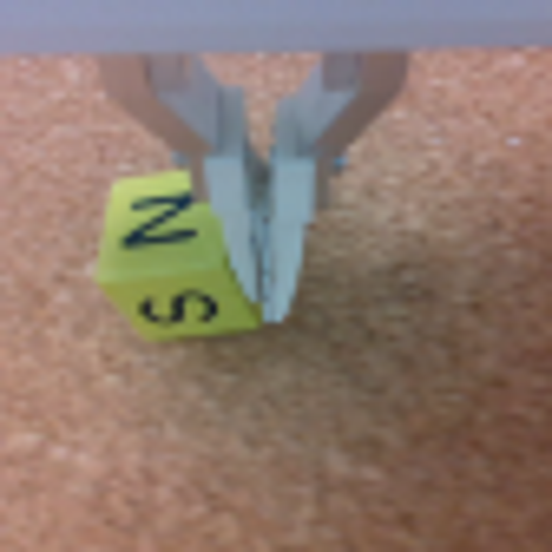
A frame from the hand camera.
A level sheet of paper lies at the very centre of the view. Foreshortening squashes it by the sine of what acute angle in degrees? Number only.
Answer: 54
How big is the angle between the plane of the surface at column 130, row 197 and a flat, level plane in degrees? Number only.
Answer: 5
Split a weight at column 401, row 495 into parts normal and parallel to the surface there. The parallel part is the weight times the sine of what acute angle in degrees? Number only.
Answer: 0
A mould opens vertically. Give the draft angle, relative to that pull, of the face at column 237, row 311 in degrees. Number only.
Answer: 1
